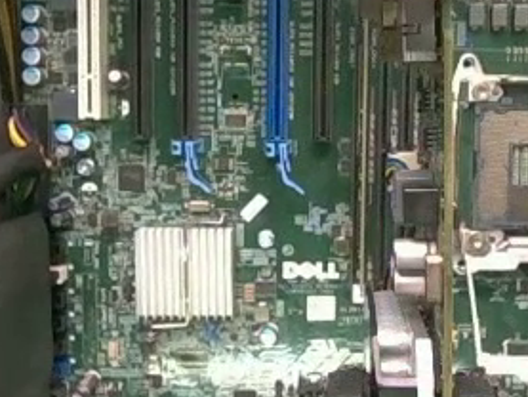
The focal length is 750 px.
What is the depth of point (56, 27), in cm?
33.4
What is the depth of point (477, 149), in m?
0.349
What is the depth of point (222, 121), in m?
0.343
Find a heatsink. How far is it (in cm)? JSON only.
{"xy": [183, 260], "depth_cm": 34.2}
